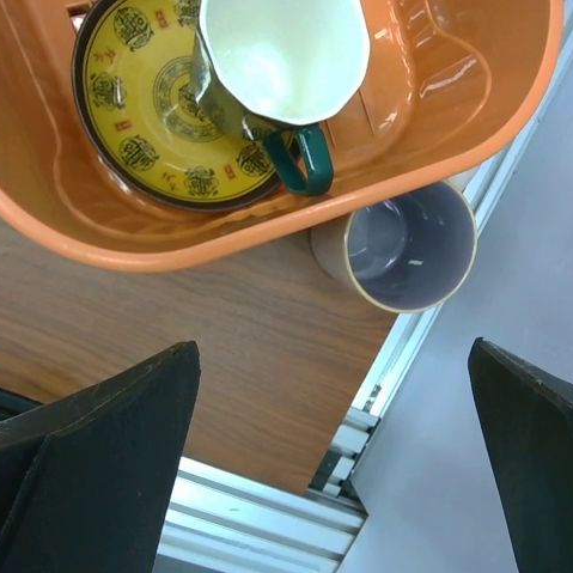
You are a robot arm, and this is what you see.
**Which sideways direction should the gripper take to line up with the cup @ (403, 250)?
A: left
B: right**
B

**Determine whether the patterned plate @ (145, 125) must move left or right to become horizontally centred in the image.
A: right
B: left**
A

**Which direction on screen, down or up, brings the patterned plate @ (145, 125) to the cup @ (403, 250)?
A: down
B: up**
A

